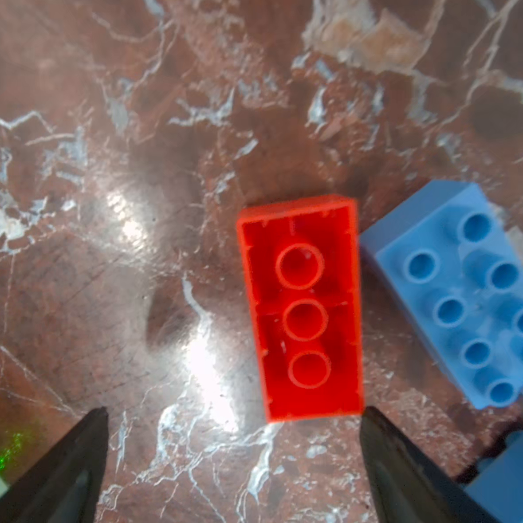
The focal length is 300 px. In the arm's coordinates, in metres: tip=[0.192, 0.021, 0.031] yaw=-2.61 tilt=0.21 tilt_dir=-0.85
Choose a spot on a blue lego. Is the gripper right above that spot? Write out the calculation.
Blue lego: at (471, 295)
Spot straight below the gripper: (232, 370)
Offset right in the picture ≈ 0.072 m
Offset up in the picture ≈ 0.040 m
Picture right, in the arm's axes = (cos(yaw), sin(yaw)) = (cos(-2.61), sin(-2.61)) = (-0.862, -0.507)
Picture up, in the arm's axes = (-sin(yaw), cos(yaw)) = (0.507, -0.862)
Move = offset right × picture right + offset up × picture up = 0.072 × (-0.862, -0.507) + 0.040 × (0.507, -0.862) = (-0.042, -0.071) m
Target = tip + move = (0.192, 0.021) + (-0.042, -0.071) = (0.150, -0.050) m
Distance to move = √((-0.042)² + (-0.071)²) = 0.082 m
Lined up (within 0.02 m)? 0.082 ≥ 0.02, so no
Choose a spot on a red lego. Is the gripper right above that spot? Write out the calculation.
Red lego: at (303, 308)
Spot straight below the gripper: (232, 370)
Offset right in the picture ≈ 0.024 m
Offset up in the picture ≈ 0.033 m
Picture right, in the arm's axes = (cos(yaw), sin(yaw)) = (cos(-2.61), sin(-2.61)) = (-0.862, -0.507)
Picture up, in the arm's axes = (-sin(yaw), cos(yaw)) = (0.507, -0.862)
Move = offset right × picture right + offset up × picture up = 0.024 × (-0.862, -0.507) + 0.033 × (0.507, -0.862) = (-0.004, -0.041) m
Target = tip + move = (0.192, 0.021) + (-0.004, -0.041) = (0.188, -0.020) m
Distance to move = √((-0.004)² + (-0.041)²) = 0.041 m
Lined up (within 0.02 m)? 0.041 ≥ 0.02, so no
